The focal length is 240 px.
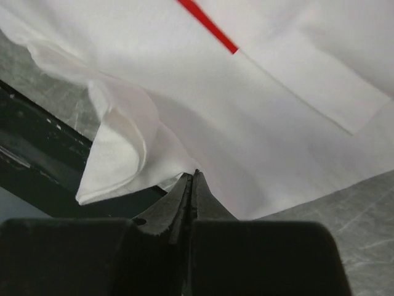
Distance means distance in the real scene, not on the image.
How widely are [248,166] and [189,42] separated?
12.3cm

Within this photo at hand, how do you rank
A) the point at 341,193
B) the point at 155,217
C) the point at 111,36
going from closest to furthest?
the point at 155,217
the point at 111,36
the point at 341,193

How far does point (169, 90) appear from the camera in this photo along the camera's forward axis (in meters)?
0.213

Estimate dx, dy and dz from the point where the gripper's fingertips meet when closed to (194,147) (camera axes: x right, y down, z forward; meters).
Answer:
(-0.002, -0.018, 0.083)

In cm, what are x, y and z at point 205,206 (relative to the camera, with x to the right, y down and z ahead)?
(0.1, 2.2, 8.8)

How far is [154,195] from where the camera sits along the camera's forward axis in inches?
10.29

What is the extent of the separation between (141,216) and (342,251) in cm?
26.3

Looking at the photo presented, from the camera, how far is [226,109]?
21.2 centimetres

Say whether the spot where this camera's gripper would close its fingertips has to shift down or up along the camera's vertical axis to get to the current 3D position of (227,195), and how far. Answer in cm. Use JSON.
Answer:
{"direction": "down", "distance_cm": 3.2}

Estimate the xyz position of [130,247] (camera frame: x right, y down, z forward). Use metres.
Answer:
(-0.010, 0.015, 0.035)

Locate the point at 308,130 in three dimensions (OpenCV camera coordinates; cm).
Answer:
(9.3, -1.4, 20.9)

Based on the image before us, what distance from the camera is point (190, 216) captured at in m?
0.083

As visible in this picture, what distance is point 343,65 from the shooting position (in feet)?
0.605

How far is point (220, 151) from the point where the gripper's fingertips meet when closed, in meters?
0.085

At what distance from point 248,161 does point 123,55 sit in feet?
0.482

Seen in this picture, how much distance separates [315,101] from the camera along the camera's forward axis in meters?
0.198

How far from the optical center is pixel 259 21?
0.593ft

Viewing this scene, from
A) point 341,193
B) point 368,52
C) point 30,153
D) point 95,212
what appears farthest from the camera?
point 95,212

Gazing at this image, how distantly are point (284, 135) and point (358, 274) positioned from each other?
0.192m

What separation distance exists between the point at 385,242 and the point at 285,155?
0.476ft

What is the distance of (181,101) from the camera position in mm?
215

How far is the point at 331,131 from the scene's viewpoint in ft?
0.677

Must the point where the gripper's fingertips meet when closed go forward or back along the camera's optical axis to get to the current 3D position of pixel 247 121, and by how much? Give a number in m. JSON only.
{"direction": "forward", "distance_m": 0.065}

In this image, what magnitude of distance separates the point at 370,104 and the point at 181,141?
16.2cm

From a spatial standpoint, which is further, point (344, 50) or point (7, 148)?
point (7, 148)

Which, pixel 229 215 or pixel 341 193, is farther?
pixel 341 193

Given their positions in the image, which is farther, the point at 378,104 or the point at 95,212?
the point at 95,212
